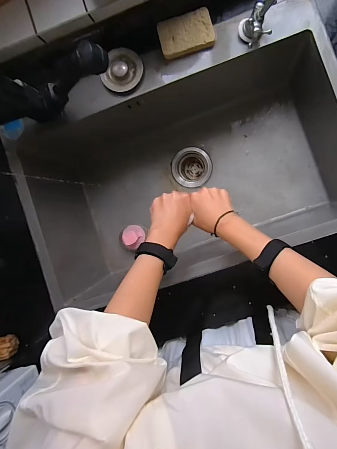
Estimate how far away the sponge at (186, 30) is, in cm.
51.9
